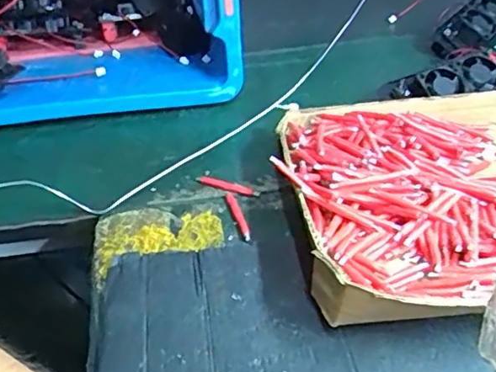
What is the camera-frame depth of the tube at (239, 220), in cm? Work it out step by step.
Edges: (227, 192), (248, 242)
Actual size parallel to the image plane ≈ 4.2 cm
Size in pixels = √((248 - 227)² + (242 - 192)²) = 54 px
Focal length ≈ 580 px
Distance from the camera = focal length × actual size / size in pixels = 580 × 4.2 / 54 = 45.1 cm
